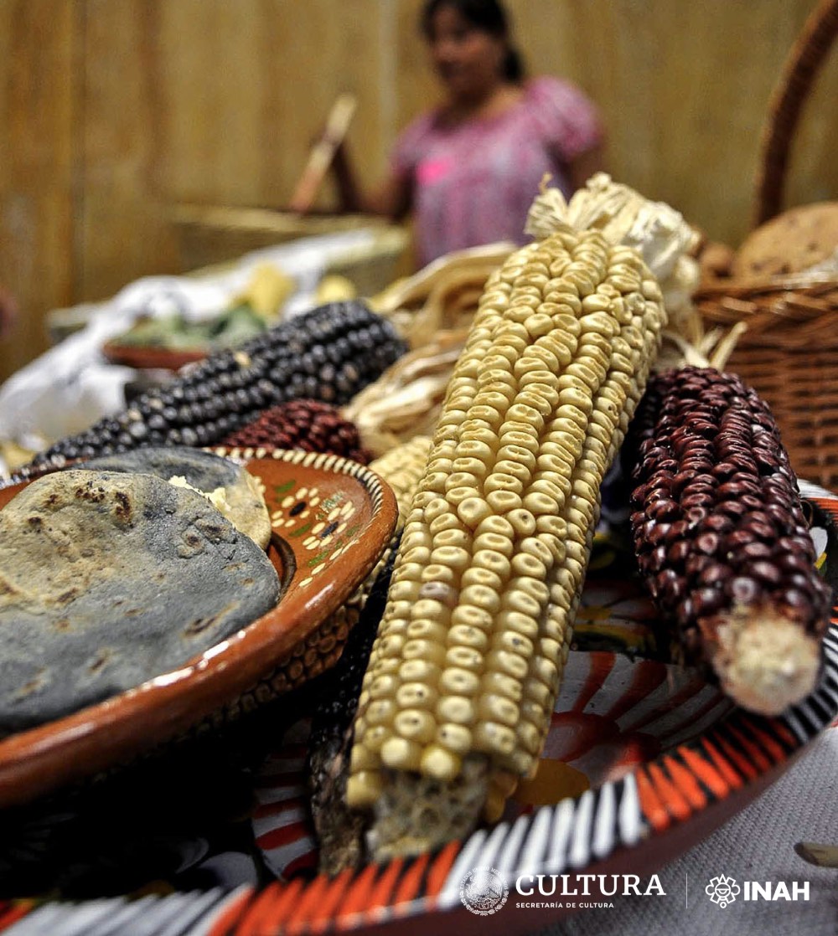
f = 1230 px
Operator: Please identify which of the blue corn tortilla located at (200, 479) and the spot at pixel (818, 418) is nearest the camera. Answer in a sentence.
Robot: Between the blue corn tortilla located at (200, 479) and the spot at pixel (818, 418), the one closer to the camera is the blue corn tortilla located at (200, 479).
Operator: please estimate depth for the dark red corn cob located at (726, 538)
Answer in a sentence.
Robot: The range from the camera to the dark red corn cob located at (726, 538) is 315 mm.
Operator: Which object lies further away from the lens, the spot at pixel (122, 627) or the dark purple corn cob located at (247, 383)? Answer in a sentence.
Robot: In this photo, of the spot at pixel (122, 627) and the dark purple corn cob located at (247, 383), the more distant one is the dark purple corn cob located at (247, 383).
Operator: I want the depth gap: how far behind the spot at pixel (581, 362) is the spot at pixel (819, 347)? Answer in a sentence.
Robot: Compared with the spot at pixel (581, 362), the spot at pixel (819, 347) is farther from the lens by 111 mm.
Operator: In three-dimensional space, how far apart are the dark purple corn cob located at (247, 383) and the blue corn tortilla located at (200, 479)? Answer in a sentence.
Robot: The Euclidean distance from the dark purple corn cob located at (247, 383) to the blue corn tortilla located at (200, 479) measures 142 mm.
